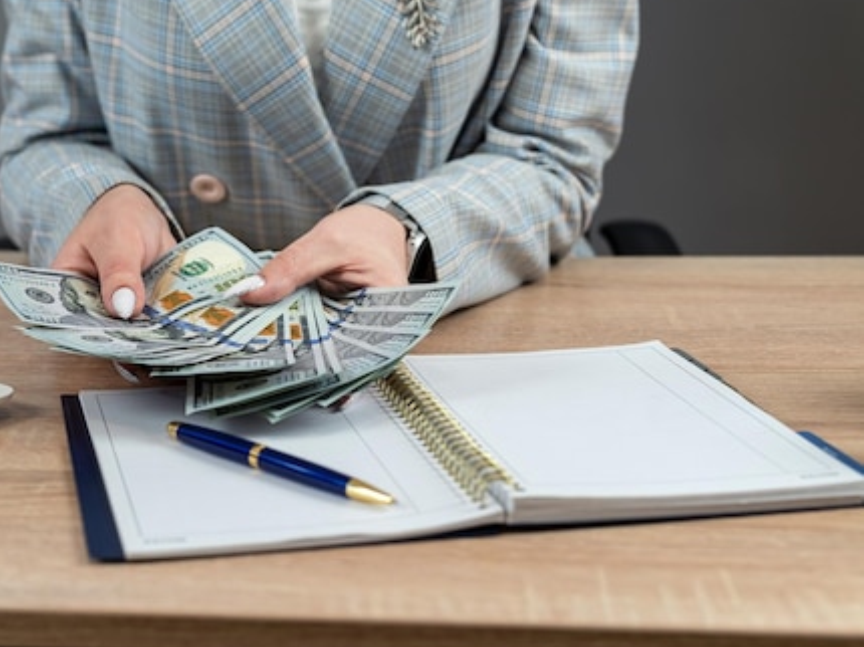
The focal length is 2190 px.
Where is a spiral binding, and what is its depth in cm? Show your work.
Position in the image: (443, 435)
Endpoints: (386, 374), (513, 487)
Apparent span = √((513 - 386)² + (487 - 374)²) = 170 px
True span ≈ 9.2 cm
Distance from the camera = focal length · true span / apparent span = 2190 · 9.2 / 170 = 118.5 cm
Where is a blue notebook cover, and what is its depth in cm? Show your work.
Position in the image: (91, 487)
Endpoints: (67, 396), (109, 559)
Apparent span = √((109 - 67)² + (559 - 396)²) = 168 px
True span ≈ 8.7 cm
Distance from the camera = focal length · true span / apparent span = 2190 · 8.7 / 168 = 113.4 cm
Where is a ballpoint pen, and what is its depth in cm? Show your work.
Position in the image: (276, 463)
Endpoints: (165, 426), (390, 501)
Apparent span = √((390 - 165)² + (501 - 426)²) = 237 px
True span ≈ 12.5 cm
Distance from the camera = focal length · true span / apparent span = 2190 · 12.5 / 237 = 115.5 cm
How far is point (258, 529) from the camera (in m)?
1.09
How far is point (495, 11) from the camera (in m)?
1.67
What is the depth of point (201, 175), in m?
1.72
